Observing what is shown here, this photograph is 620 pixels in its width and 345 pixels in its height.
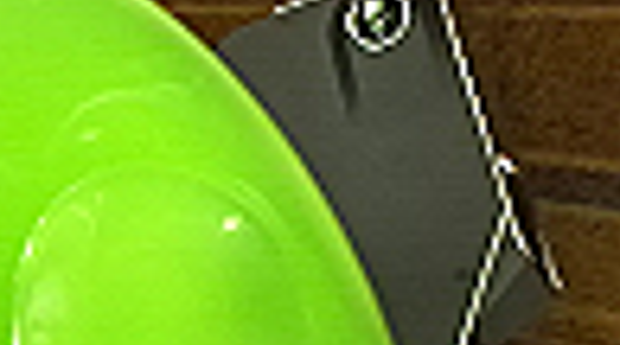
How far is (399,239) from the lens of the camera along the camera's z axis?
0.456 meters

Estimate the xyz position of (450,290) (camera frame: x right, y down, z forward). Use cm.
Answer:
(10.7, 9.1, 44.6)

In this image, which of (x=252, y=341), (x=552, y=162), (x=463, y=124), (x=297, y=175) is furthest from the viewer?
(x=552, y=162)

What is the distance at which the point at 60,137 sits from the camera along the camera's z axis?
163 millimetres

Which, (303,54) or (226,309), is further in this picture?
(303,54)

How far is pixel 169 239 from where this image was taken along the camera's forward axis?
162 millimetres

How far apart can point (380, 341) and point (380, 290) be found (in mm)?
358

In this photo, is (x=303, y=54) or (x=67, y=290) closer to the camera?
(x=67, y=290)

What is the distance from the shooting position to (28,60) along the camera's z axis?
146 mm

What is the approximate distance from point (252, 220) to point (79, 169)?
57 millimetres

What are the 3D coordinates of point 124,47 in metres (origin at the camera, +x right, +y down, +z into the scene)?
(-0.043, -0.029, 0.132)

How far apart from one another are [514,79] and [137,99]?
0.673 m

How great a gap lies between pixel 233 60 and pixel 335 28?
0.105 meters

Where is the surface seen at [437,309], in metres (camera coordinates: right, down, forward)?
(0.098, 0.107, 0.447)

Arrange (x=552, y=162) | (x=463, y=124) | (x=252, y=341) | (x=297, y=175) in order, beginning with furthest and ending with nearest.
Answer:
(x=552, y=162), (x=463, y=124), (x=252, y=341), (x=297, y=175)

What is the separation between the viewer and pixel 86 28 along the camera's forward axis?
133 mm

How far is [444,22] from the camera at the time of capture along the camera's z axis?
47.7cm

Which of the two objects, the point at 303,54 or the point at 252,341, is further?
the point at 303,54

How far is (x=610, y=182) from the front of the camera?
695mm

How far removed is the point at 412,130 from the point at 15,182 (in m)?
0.349

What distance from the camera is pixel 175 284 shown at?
162 millimetres

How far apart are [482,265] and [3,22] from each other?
38.5cm

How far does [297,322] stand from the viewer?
14.3cm
